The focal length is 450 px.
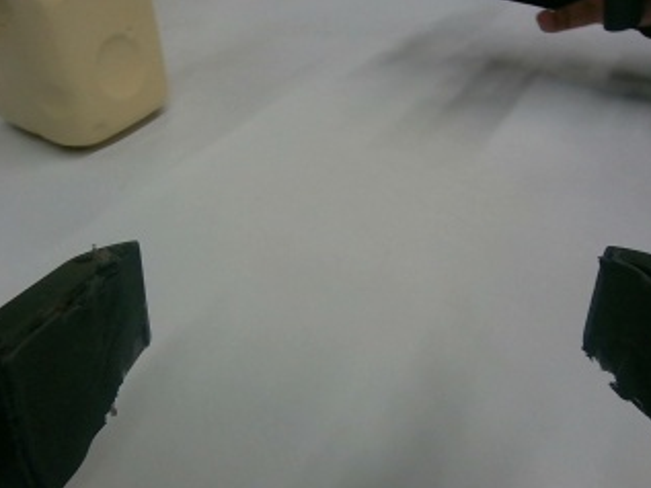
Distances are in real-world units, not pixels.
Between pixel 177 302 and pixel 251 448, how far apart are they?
7.0 centimetres

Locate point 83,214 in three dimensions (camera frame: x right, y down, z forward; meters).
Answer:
(-0.121, -0.015, 0.222)

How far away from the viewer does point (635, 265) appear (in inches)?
3.03

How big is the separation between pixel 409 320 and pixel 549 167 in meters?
0.157

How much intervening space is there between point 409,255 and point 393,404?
3.05 inches

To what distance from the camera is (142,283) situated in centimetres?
9.0

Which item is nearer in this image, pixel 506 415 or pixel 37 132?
pixel 506 415

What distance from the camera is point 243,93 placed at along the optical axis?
318 millimetres

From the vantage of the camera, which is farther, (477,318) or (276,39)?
(276,39)

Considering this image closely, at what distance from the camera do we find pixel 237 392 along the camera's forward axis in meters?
0.162

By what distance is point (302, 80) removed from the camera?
336 mm

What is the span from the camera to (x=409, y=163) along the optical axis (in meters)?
0.270

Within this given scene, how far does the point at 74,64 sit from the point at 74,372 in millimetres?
207

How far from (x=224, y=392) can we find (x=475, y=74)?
321 mm

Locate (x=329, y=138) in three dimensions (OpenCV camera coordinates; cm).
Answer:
(0.3, -6.7, 28.3)

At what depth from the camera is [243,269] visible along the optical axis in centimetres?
20.3

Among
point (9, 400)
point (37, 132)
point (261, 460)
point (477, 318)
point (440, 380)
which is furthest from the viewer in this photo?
point (37, 132)

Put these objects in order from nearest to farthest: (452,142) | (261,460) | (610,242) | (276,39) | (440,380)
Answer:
(261,460), (440,380), (610,242), (452,142), (276,39)

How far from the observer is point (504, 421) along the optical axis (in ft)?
0.527

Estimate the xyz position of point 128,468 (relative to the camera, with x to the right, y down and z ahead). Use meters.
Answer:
(-0.063, 0.072, 0.142)

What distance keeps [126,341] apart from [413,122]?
0.262 metres

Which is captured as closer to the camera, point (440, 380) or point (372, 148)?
point (440, 380)

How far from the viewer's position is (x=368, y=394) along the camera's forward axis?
0.539ft
